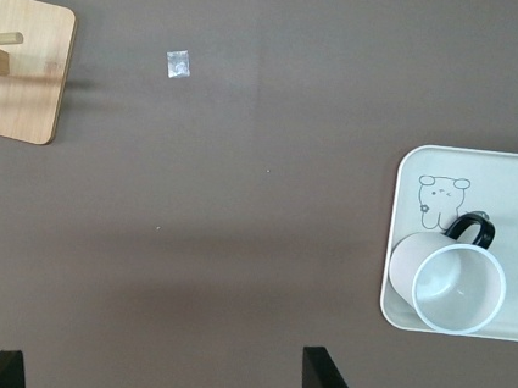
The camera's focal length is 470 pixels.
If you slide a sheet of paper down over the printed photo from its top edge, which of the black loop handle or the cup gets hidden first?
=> the black loop handle
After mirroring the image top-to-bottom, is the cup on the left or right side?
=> right
